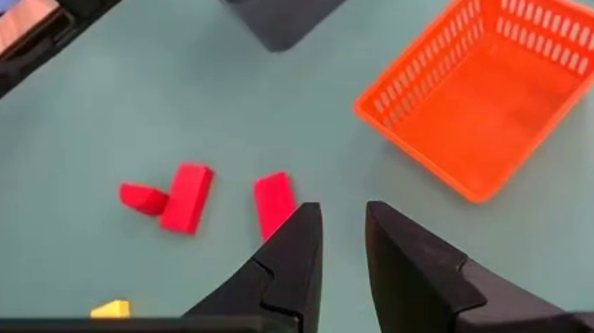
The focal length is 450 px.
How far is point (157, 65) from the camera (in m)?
0.493
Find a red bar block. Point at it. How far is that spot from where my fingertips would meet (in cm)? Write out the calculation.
Where the fingertips would meet: at (353, 226), depth ≈ 10.9 cm
Red bar block: at (142, 198), depth ≈ 38.7 cm
Ahead = object depth − fingertip depth = 38.7 − 10.9 = 27.8 cm
Right of the fingertips ≈ -15.5 cm
Down from the fingertips ≈ 2.4 cm
Distance = √(ahead² + right² + down²) = √(27.8² + (-15.5)² + 2.4²) = 31.9 cm
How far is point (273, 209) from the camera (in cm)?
35.8
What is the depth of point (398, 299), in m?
0.081
